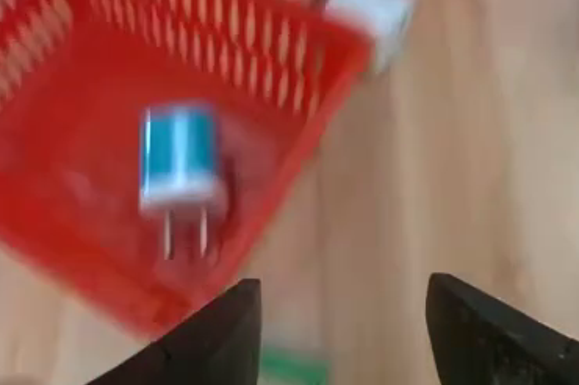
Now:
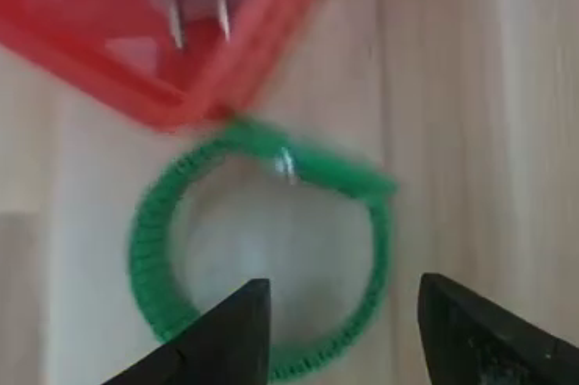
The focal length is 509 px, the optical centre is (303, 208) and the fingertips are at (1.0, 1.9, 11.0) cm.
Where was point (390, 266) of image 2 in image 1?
out of view
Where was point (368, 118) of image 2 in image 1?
[309, 313]
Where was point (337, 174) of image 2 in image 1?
[284, 361]
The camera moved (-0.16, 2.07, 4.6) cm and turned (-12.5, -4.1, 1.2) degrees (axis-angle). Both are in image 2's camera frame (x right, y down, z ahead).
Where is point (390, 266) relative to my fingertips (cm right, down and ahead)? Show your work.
Match in image 1: out of view, so can't triangulate
Estimated depth ≈ 13.5 cm
Right of the camera = (x − centre x) × depth / focal length = (390 − 303) × 13.5 / 509 = 2.3 cm
Down from the camera = (y − centre y) × depth / focal length = (266 − 208) × 13.5 / 509 = 1.5 cm
From the fingertips = (right, down, depth) − fingertips = (2.3, 1.5, 13.5) − (1.0, 1.9, 11.0) = (1.3, -0.4, 2.5) cm
Would closing now pinch that exact spot? no
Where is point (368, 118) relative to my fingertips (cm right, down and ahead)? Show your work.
Match in image 1: (309, 313)
Lens distortion: small
With the camera's turn undone = (309, 313) rotated by (12.5, 4.1, -1.2) degrees = (346, 200)
Parallax in y = 200 − 118 = 82 px
Pixels from centre = 200 − 208 = -8 px
Depth = (focal length × move down − pixels from centre × move ahead) / parallax = (509 × 2.07 − (-8) × 4.6) / 82 = (1053.63 − (-36.8)) / 82 = 1090.43 / 82 = 13.3 cm
Right of the camera = (x − centre x) × depth / focal length = (368 − 303) × 13.3 / 509 = 1.7 cm
Down from the camera = (y − centre y) × depth / focal length = (118 − 208) × 13.3 / 509 = -2.4 cm
From the fingertips = (right, down, depth) − fingertips = (1.7, -2.4, 13.3) − (1.0, 1.9, 11.0) = (0.7, -4.3, 2.3) cm
Would closing now pinch that exact spot? no
